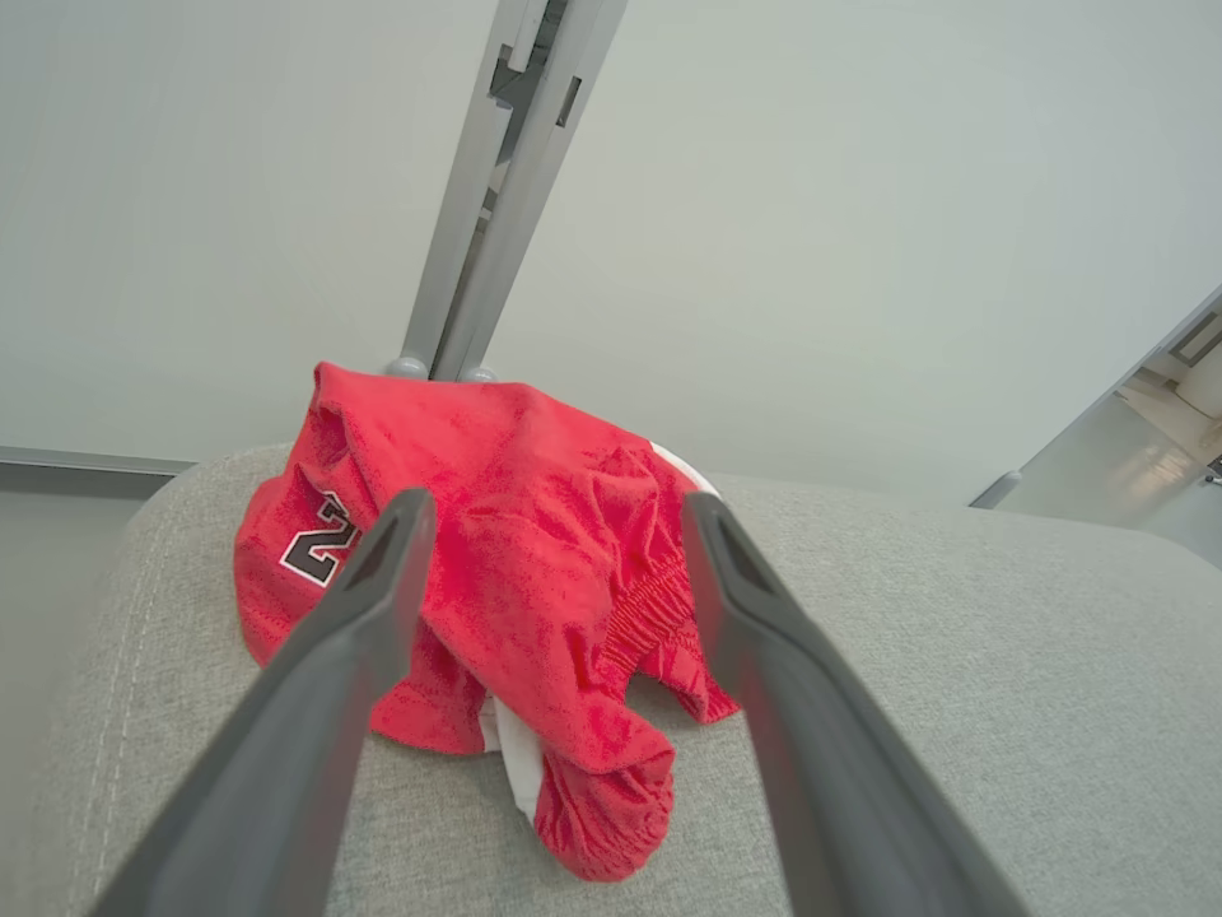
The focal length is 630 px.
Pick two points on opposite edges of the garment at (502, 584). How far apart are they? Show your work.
Physical size: about 13.8 cm
Endpoints: (399, 740), (609, 424)
Apparent size = sqrt((609 - 399)^2 + (740 - 424)^2) = 379 px
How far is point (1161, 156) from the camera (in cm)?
63.2
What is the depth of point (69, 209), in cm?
43.0
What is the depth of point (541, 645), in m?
0.165
